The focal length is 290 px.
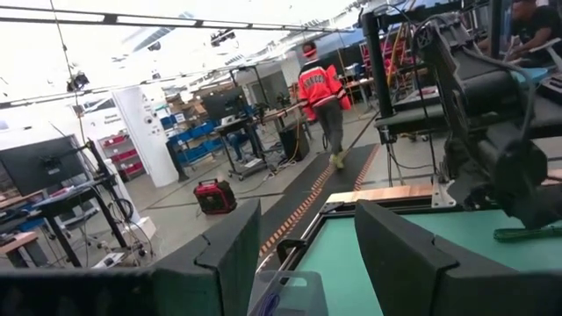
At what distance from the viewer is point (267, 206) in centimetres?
299.2

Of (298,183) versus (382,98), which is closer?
(382,98)

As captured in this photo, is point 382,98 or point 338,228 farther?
point 382,98

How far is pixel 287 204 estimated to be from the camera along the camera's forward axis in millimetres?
2874

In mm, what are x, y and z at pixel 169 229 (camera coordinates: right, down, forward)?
(-1362, 821, 3368)

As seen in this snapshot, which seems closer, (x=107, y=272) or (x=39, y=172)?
(x=107, y=272)

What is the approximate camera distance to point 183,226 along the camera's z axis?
3.309m

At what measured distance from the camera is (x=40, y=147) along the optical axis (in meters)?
2.490

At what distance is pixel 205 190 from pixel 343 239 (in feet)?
9.025

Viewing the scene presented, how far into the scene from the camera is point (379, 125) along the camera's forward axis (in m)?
1.115

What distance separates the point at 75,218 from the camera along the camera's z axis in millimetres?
3191

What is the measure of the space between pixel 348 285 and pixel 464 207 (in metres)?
0.309

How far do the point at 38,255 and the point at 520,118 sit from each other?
3022 mm

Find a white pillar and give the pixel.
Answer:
(154, 132)

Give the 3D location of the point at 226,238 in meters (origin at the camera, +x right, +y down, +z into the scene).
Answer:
(-0.014, 0.020, 0.071)

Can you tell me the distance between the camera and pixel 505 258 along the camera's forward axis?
490mm

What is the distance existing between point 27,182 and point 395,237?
10.294 feet

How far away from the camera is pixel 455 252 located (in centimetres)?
6.5
